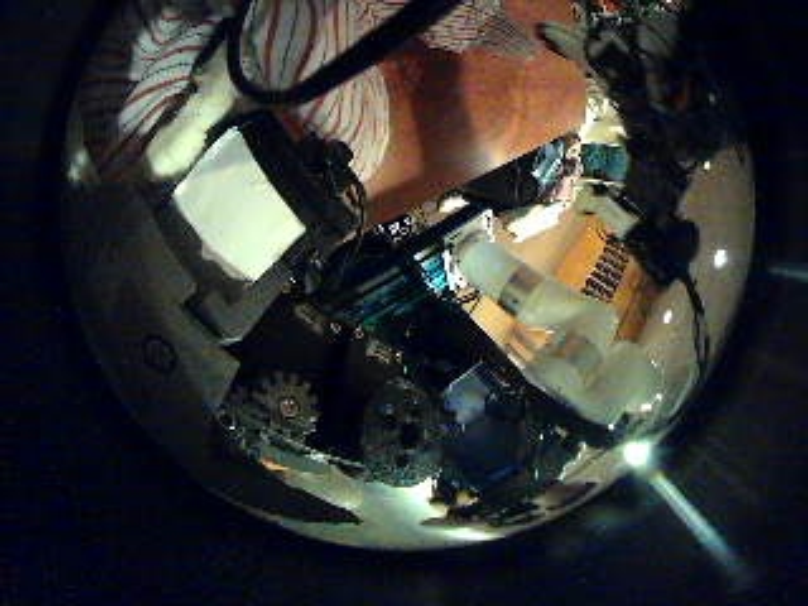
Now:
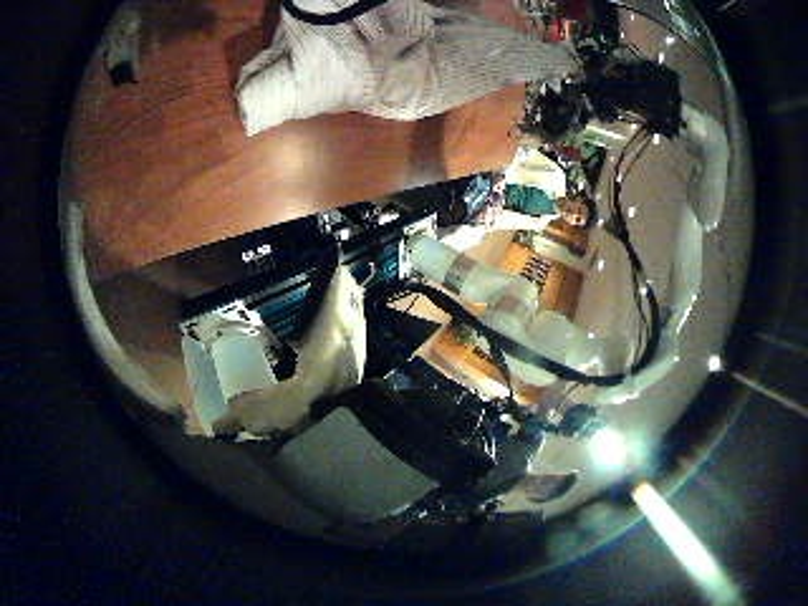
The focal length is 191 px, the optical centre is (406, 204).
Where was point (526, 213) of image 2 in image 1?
[609, 179]
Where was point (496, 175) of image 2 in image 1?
[569, 136]
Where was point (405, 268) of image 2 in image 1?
[455, 280]
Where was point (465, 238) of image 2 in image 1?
[539, 221]
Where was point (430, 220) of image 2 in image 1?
[483, 219]
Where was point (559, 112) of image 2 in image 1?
moved
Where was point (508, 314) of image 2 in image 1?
[569, 359]
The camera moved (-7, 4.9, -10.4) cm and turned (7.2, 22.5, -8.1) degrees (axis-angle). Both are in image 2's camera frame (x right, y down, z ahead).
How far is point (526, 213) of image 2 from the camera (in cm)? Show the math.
Match in image 1: (609, 179)
Lens distortion: too large to triangulate
Depth ≈ 110.1 cm
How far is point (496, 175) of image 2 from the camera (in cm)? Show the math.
Match in image 1: (569, 136)
Lens distortion: too large to triangulate
Depth ≈ 99.7 cm
